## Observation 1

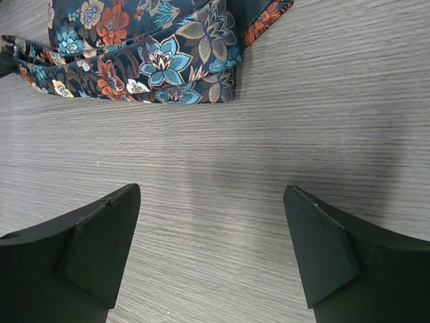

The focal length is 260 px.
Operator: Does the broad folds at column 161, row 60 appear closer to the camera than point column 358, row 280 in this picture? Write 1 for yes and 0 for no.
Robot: 0
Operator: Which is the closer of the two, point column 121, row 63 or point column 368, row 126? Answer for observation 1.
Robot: point column 368, row 126
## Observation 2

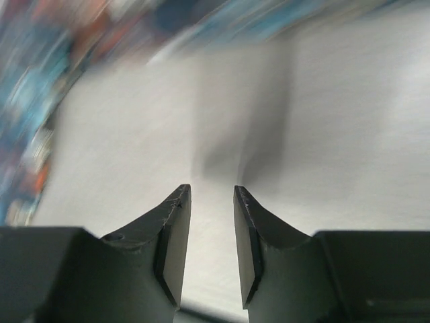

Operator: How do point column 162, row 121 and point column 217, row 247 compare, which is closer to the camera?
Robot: point column 162, row 121
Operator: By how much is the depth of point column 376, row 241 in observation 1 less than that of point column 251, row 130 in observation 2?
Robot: 6.1 cm
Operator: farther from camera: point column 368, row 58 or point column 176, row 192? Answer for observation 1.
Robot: point column 176, row 192
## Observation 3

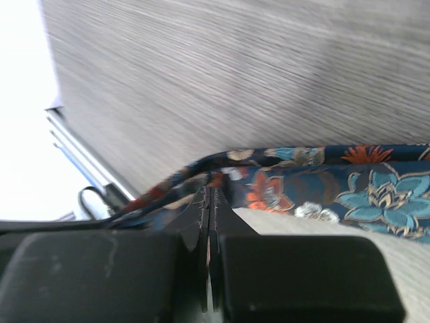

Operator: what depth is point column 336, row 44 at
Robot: 11.6 cm
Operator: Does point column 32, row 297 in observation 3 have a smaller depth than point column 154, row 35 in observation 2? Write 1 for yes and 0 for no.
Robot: 1
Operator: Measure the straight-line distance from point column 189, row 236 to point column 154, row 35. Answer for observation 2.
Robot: 13.2 cm
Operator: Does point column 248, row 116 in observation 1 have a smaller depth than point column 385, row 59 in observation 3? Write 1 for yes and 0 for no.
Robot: 0
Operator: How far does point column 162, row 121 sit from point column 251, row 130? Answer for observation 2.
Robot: 5.0 cm
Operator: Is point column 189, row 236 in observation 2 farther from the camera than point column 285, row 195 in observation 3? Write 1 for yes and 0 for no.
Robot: 1
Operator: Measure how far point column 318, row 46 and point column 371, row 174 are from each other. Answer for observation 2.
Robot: 6.5 cm
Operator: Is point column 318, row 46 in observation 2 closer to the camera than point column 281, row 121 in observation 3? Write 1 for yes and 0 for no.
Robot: 1
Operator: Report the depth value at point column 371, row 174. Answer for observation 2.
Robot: 12.4 cm
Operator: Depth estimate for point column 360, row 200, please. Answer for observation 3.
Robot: 12.0 cm
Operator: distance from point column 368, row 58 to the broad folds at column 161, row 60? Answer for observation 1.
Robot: 11.1 cm
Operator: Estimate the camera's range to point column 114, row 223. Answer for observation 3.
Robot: 14.5 cm
